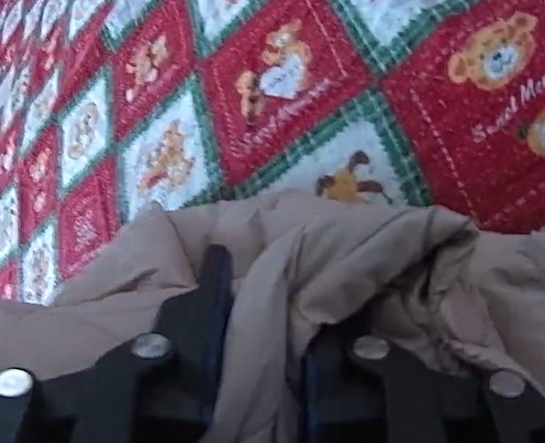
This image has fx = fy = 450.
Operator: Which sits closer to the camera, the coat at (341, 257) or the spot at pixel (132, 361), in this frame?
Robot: The spot at pixel (132, 361)
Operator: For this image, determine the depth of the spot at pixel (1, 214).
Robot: Roughly 45.7cm
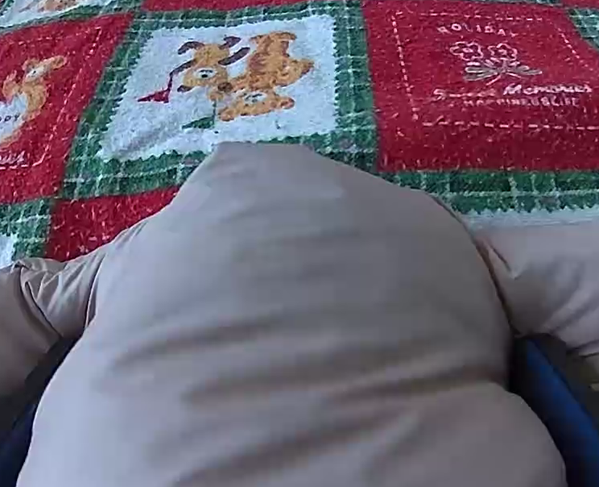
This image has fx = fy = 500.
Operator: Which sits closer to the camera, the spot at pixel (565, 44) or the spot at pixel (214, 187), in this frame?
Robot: The spot at pixel (214, 187)
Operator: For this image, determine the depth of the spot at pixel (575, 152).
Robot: Roughly 13.3cm
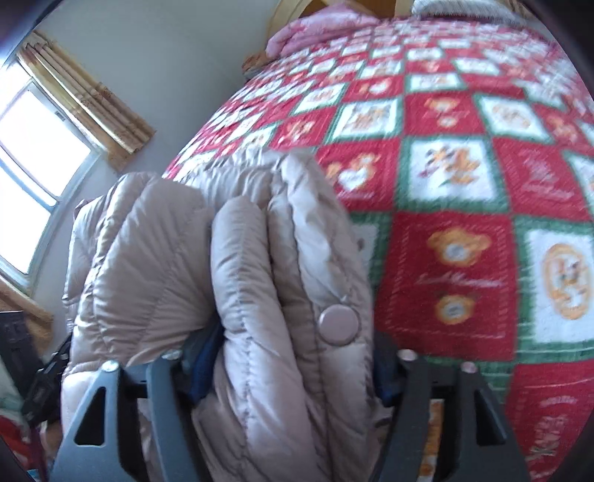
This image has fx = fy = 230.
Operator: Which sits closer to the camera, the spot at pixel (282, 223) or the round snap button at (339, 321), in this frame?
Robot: The round snap button at (339, 321)
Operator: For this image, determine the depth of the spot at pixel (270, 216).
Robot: Roughly 11.0cm
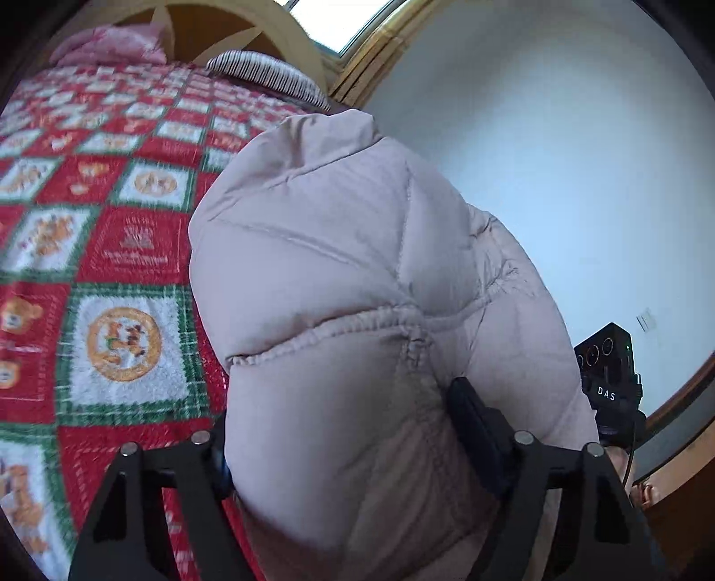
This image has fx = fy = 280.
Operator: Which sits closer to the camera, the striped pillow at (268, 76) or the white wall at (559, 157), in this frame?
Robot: The striped pillow
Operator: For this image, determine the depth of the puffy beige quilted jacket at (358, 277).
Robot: Roughly 9.7cm
